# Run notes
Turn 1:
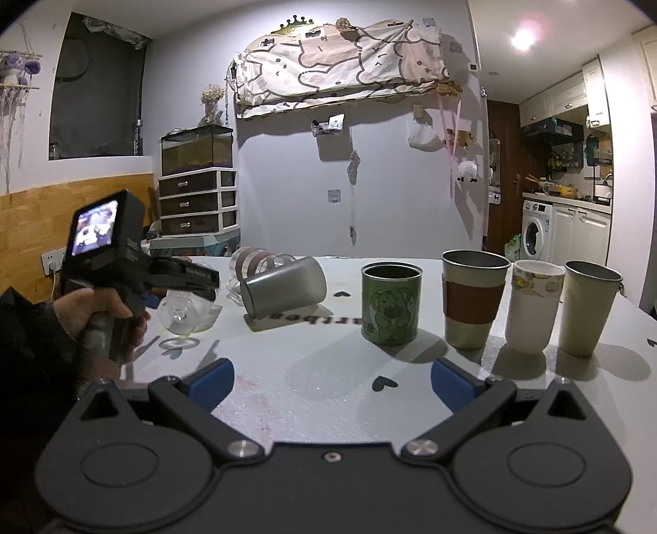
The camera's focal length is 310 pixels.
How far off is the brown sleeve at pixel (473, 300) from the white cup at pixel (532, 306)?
6.8 centimeters

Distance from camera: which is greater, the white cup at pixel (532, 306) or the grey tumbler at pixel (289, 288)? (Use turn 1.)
the grey tumbler

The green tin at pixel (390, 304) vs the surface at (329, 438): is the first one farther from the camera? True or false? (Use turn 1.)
true

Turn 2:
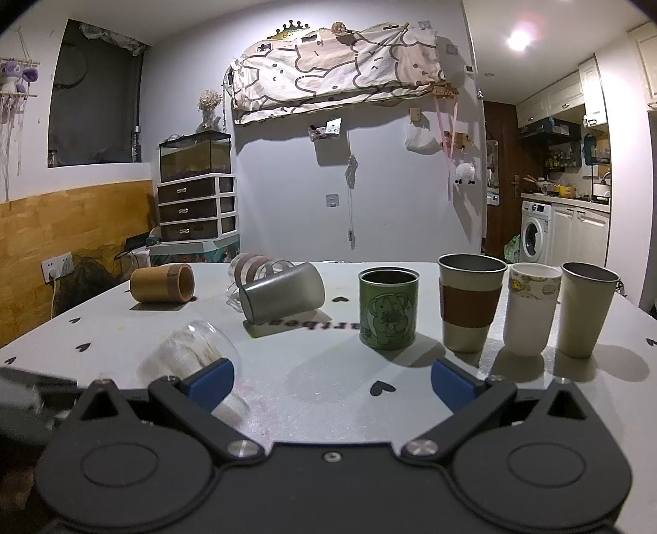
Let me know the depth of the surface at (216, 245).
121.8 centimeters

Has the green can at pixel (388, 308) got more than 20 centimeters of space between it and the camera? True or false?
true

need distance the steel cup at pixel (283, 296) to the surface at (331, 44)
124.7 centimeters

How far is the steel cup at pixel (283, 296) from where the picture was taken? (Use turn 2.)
42.3 centimeters

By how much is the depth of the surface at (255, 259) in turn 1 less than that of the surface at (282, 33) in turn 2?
57.8 centimeters

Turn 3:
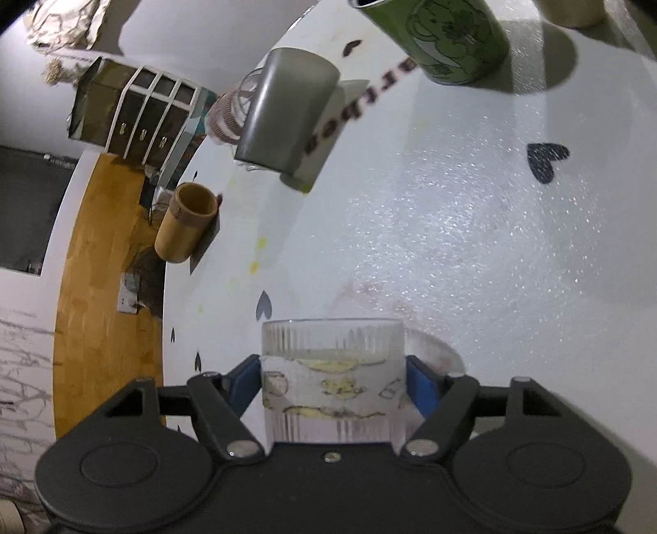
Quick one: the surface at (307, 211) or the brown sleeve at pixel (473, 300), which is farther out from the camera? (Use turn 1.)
the surface at (307, 211)

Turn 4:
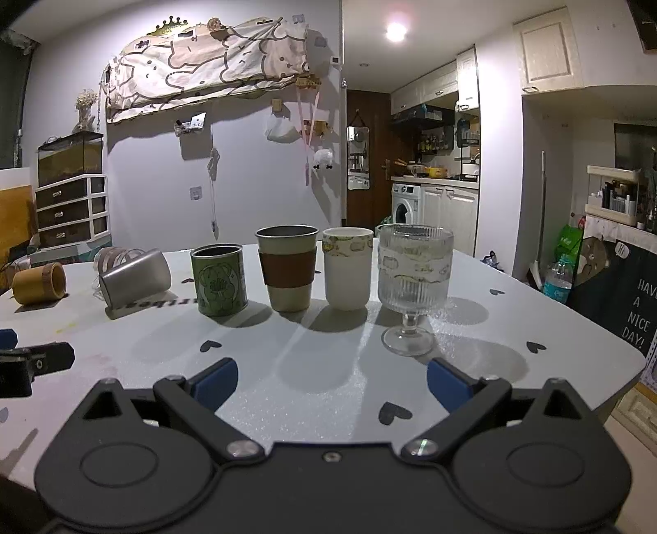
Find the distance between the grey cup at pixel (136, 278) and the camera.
39.7 centimeters

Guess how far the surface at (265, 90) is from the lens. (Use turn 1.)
114.2 centimeters

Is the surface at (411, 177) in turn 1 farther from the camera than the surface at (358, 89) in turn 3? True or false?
true

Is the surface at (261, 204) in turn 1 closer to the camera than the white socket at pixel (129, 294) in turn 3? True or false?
false

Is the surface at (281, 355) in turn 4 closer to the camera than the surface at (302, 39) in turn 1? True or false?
true

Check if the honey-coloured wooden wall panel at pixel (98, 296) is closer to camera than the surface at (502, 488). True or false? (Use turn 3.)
false

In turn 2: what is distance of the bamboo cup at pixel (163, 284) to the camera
49.3 centimeters

